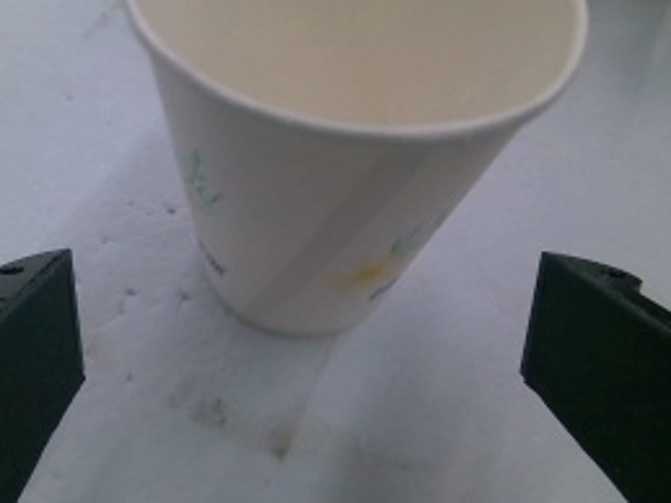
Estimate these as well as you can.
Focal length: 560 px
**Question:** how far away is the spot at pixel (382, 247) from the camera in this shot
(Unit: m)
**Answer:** Looks like 0.104 m.

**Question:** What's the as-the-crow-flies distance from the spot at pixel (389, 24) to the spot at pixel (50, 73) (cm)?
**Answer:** The distance is about 12.0 cm.

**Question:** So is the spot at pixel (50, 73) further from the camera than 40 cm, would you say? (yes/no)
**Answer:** No

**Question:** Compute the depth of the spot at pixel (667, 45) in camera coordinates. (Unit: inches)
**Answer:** The spot at pixel (667, 45) sits about 9.3 in away.

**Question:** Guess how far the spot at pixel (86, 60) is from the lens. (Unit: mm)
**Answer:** Maybe 185 mm.

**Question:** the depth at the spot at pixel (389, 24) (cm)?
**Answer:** Looks like 12.5 cm.

